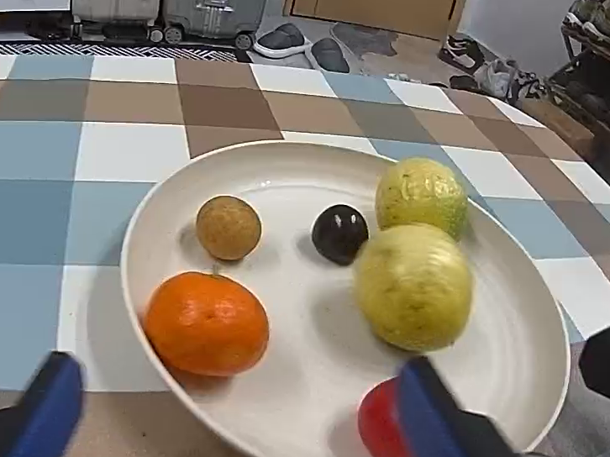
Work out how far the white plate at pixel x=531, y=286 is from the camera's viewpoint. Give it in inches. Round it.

Somewhere near 9 inches.

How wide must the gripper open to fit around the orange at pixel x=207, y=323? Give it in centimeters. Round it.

I'd put it at 5 centimeters.

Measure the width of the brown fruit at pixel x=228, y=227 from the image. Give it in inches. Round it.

Approximately 1 inch.

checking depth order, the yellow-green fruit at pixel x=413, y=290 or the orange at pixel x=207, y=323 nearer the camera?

I'd say the orange.

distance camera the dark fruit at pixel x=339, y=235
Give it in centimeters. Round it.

The depth is 25 centimeters.

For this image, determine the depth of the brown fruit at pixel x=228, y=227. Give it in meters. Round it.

Looks like 0.23 meters.

